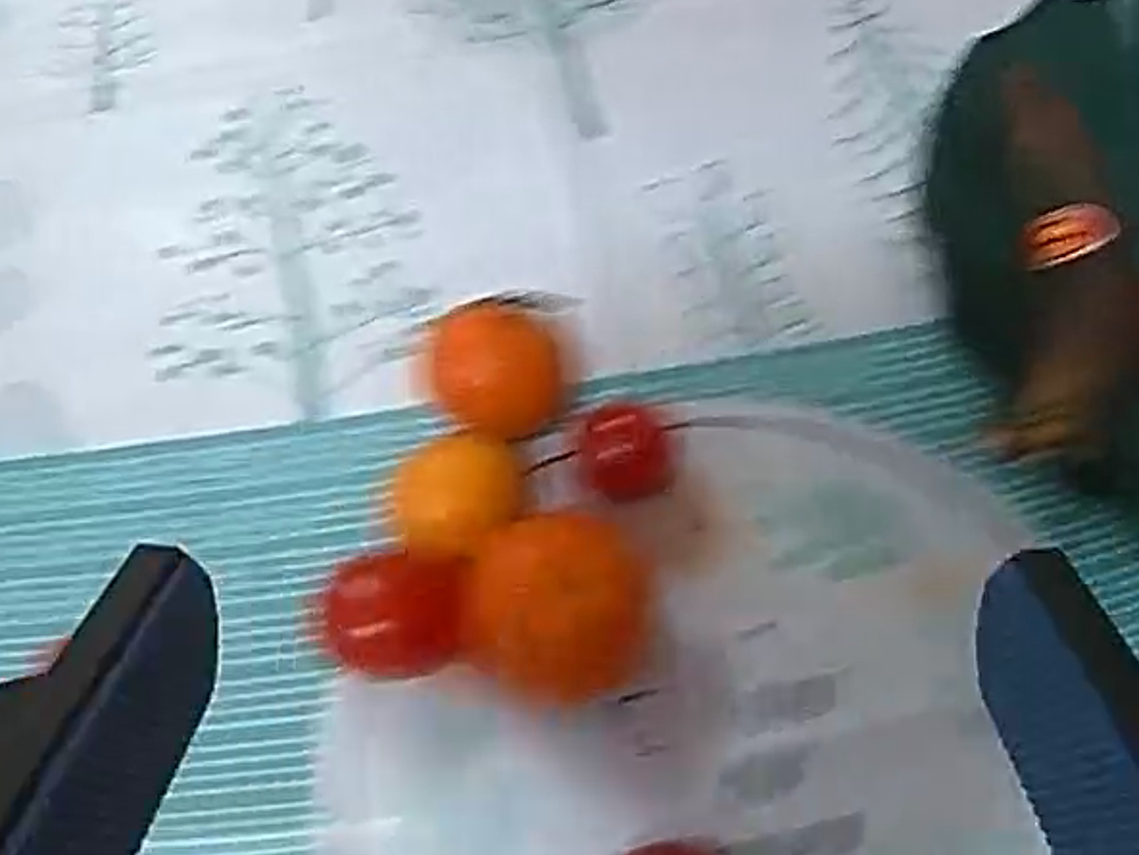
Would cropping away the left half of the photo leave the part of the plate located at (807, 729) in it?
yes
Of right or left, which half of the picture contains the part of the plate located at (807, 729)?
right
